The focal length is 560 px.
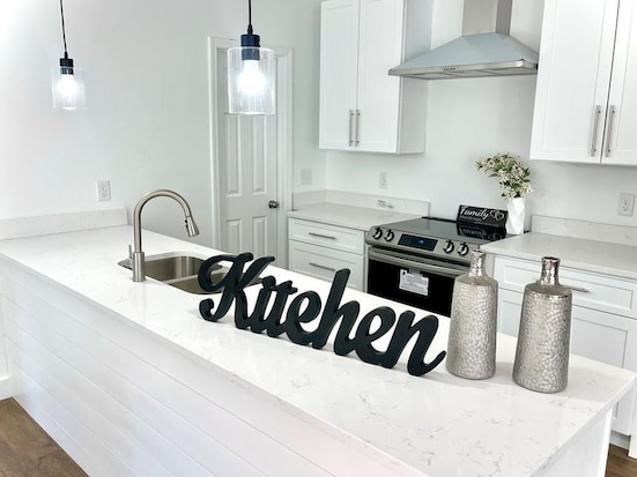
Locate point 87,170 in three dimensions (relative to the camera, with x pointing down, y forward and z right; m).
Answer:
(-0.39, 3.23, -1.31)

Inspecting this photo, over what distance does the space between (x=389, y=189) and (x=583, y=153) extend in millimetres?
1605

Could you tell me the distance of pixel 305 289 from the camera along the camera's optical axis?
206 cm

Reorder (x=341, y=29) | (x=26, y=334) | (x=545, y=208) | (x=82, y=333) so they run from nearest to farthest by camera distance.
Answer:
(x=82, y=333), (x=26, y=334), (x=545, y=208), (x=341, y=29)

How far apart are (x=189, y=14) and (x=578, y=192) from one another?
8.50 ft

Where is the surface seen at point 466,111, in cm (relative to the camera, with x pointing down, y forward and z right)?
(-84, 369, 97)

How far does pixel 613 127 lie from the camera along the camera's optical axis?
8.96 feet

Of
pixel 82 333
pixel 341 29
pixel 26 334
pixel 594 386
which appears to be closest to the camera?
pixel 594 386

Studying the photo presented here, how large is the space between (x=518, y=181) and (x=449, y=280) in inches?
28.2

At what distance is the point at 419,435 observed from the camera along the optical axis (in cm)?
111

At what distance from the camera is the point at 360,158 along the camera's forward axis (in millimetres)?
4378

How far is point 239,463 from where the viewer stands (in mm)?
1529

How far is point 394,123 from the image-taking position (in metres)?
3.74

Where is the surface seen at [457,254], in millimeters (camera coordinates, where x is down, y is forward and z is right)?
(89, 3114, 768)

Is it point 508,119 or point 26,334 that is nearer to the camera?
point 26,334

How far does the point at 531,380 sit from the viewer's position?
129 cm

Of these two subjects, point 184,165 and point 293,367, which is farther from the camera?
point 184,165

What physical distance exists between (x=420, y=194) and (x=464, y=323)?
9.25 ft

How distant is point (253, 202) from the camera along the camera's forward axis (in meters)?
4.17

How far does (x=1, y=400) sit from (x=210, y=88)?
222 centimetres

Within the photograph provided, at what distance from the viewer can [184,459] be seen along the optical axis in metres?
1.77

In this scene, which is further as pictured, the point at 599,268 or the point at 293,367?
the point at 599,268

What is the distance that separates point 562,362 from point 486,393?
18 cm
